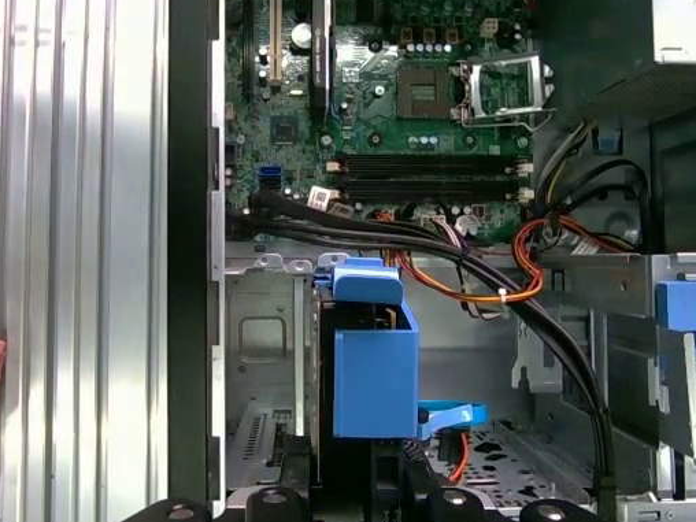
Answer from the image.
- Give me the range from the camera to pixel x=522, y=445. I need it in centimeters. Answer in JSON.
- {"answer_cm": 39.2}
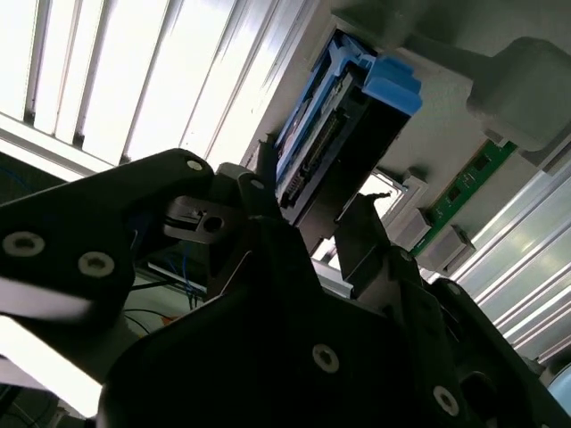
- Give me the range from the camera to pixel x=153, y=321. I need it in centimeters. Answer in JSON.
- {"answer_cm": 140.6}
